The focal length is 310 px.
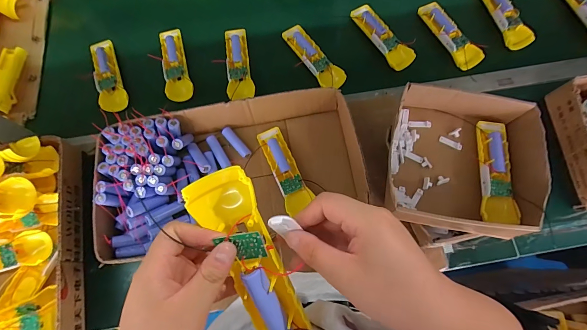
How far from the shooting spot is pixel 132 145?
1.632 feet

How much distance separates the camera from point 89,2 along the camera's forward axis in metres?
0.77

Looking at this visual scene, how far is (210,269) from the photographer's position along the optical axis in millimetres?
213

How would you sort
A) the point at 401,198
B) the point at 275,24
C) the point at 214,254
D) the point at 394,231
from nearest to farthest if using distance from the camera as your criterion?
the point at 394,231 < the point at 214,254 < the point at 401,198 < the point at 275,24

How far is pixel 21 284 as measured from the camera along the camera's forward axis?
490 mm

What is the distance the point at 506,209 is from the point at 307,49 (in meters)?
0.44

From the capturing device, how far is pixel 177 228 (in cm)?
22.1

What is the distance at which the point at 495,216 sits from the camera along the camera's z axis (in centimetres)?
46.9

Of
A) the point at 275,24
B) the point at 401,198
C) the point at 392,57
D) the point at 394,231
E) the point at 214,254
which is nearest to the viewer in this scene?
the point at 394,231

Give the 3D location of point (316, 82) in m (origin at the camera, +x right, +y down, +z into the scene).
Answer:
(0.044, -0.157, 0.595)

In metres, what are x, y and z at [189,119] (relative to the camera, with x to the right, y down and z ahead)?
(-0.182, -0.079, 0.543)

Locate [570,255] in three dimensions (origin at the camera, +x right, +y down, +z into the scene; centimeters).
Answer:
(95.3, 31.0, 107.3)

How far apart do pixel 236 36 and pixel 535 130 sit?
0.54 metres

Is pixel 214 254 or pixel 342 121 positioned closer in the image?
pixel 214 254

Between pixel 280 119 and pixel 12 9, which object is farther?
pixel 12 9

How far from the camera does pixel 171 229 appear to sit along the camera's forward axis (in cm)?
22.0

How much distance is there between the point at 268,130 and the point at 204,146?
0.390ft

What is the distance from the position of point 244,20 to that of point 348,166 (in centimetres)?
64.4

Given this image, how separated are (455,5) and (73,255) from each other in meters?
0.90

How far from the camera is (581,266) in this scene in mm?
1030

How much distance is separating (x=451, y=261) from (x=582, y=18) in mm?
577

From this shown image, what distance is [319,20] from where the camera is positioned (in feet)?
3.19

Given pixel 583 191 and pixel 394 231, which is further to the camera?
pixel 583 191
